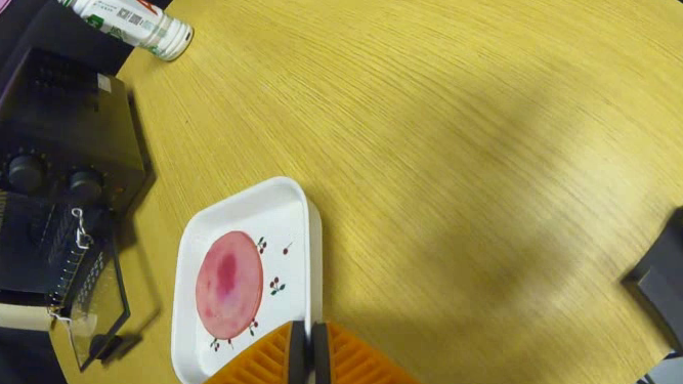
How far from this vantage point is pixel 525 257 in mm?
153

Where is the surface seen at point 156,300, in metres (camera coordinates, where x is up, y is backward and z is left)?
(-0.127, -0.286, 0.185)

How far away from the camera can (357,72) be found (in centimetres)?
22.5

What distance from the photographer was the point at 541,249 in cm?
15.0

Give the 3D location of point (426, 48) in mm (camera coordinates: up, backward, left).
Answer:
(110, -203, -59)

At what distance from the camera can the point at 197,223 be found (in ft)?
0.766

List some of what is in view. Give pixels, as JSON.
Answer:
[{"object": "toaster oven", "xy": [56, 205]}]

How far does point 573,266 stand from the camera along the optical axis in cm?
13.9

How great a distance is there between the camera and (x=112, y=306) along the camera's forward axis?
10.06 inches

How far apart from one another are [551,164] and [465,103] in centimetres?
6.5

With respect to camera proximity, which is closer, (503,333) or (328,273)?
(503,333)

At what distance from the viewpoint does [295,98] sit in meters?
0.247

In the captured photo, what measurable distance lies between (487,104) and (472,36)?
0.060 meters

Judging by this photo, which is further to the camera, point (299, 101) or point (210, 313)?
point (299, 101)

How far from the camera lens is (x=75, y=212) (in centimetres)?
28.6

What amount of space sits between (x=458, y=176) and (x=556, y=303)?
3.85 inches

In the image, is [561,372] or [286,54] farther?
[286,54]

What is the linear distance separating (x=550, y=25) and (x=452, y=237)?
0.569ft
